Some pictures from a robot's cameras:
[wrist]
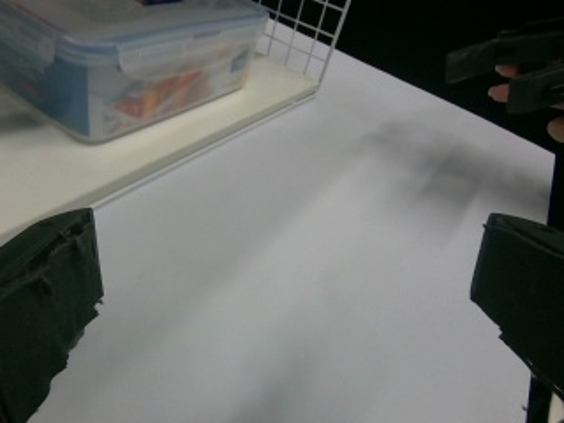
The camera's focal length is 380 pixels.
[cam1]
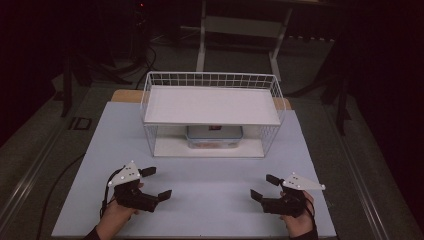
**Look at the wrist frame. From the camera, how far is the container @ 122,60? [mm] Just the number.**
212

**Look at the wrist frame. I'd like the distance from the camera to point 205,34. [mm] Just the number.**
261

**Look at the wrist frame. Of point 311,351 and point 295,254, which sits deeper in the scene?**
point 295,254

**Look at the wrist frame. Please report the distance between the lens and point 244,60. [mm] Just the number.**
333

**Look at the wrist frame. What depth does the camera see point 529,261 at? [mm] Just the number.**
79

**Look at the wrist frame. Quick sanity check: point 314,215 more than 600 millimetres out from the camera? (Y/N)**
N

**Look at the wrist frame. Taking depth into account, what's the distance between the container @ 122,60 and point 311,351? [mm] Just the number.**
190

